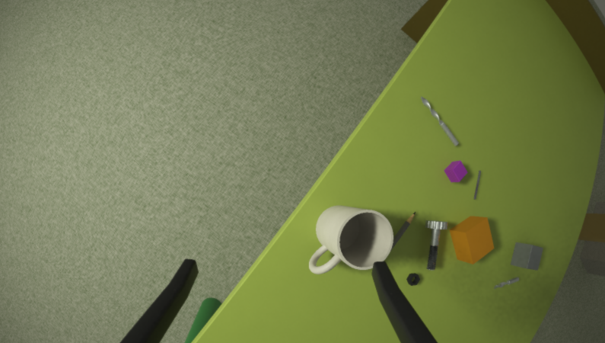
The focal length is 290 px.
Q1. Report the depth value at the mug at (355, 238).
1) 32 inches
2) 62 inches
3) 119 inches
4) 17 inches
A1. 4

Q2. Is it the pencil at (402, 230) or the point at (181, 105) that's closer to the camera?
1) the point at (181, 105)
2) the pencil at (402, 230)
A2. 2

Q3. What's nearer the camera in this picture, the point at (562, 177) or the bolt at (434, 241)?
1) the point at (562, 177)
2) the bolt at (434, 241)
A3. 2

Q4. Q: distance between the point at (181, 105) and the pencil at (402, 230)?
1) 21 inches
2) 12 inches
3) 7 inches
4) 38 inches
A4. 4

Q5. I need to know which of the block at (456, 171) and the point at (202, 79) is farther from the camera.
1) the block at (456, 171)
2) the point at (202, 79)
A5. 2

